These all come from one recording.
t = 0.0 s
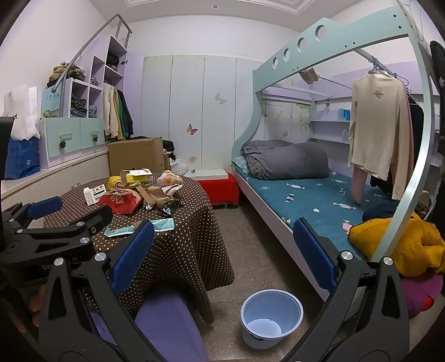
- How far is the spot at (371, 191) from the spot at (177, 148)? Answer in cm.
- Somewhere around 215.1 cm.
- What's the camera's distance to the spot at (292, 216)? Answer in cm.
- I'd estimate 90.0 cm.
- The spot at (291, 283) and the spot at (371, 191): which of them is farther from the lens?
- The spot at (371, 191) is the farther one.
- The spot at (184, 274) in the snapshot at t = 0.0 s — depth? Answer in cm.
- It's 37.2 cm away.
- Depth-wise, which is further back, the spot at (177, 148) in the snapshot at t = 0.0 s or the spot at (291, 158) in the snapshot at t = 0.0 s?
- The more distant is the spot at (177, 148) in the snapshot at t = 0.0 s.
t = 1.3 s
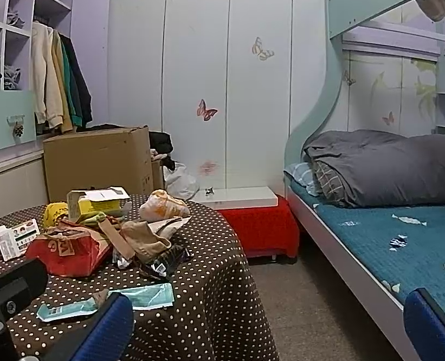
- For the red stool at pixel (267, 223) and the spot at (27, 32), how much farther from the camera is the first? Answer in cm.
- 49.5 cm.
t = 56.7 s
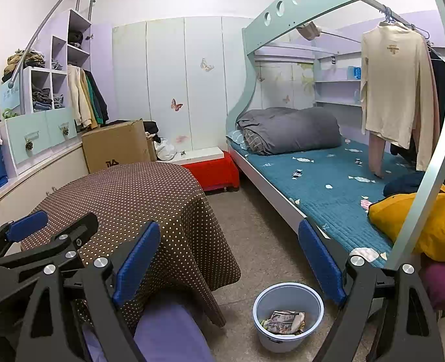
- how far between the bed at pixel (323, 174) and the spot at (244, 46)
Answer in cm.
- Roughly 157.9 cm in a straight line.
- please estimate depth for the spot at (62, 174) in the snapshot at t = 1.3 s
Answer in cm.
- The depth is 136.3 cm.
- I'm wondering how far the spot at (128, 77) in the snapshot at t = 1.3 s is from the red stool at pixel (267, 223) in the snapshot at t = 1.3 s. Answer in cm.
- Around 121.9 cm.
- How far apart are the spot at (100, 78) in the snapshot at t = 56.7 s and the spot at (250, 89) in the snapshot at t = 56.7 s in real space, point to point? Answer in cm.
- The distance is about 158.7 cm.
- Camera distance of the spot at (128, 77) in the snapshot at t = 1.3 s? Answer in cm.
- I'd estimate 197.4 cm.
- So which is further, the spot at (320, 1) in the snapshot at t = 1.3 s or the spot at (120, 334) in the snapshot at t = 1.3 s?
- I think the spot at (320, 1) in the snapshot at t = 1.3 s.
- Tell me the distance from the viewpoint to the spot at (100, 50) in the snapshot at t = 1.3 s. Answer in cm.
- It's 185.3 cm away.
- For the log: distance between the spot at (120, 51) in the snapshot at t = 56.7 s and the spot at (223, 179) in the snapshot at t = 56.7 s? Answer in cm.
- Just about 170.5 cm.
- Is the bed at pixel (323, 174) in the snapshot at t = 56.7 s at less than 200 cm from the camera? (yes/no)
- yes
